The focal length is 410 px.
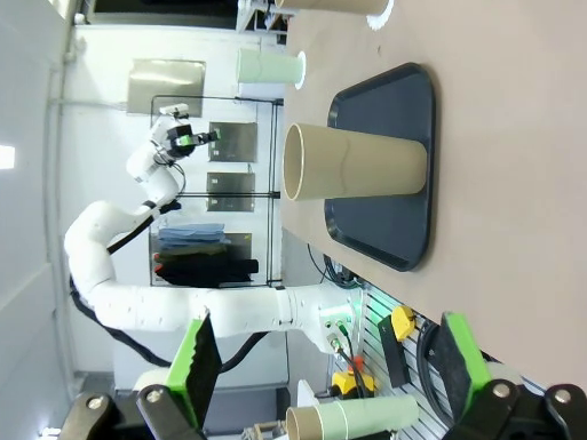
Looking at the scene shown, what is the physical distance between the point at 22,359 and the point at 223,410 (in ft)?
8.784

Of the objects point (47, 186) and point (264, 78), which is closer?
point (264, 78)

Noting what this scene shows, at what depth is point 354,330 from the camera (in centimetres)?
97.6

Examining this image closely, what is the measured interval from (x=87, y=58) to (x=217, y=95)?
155.4 cm

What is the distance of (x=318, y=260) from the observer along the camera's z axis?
1.215 metres

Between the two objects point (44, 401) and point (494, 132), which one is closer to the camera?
point (494, 132)

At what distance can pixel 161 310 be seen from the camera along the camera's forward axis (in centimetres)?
92.8

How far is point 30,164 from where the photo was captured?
3.319 m

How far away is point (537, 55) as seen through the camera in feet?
0.970

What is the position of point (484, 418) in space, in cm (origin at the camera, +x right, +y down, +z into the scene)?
(4.6, 4.9, 8.6)

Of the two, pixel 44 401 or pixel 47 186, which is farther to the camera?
pixel 47 186

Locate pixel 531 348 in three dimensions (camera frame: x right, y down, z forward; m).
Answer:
(0.205, 0.114, 0.310)

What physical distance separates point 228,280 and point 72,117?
243.8 centimetres

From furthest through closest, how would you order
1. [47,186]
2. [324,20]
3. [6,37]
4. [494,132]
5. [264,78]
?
1. [47,186]
2. [6,37]
3. [264,78]
4. [324,20]
5. [494,132]

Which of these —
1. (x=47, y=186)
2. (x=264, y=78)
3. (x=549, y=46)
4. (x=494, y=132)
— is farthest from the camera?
(x=47, y=186)

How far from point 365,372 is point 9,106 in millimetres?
3357

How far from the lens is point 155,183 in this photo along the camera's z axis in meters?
1.198

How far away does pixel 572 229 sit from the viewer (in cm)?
27.2

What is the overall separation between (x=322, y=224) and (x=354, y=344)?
33.0 centimetres

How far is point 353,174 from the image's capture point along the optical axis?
0.438m

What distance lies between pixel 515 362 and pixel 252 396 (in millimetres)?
5119

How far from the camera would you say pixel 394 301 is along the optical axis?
83.8 cm

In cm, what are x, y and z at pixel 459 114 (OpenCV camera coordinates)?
(17.6, -11.2, 41.0)
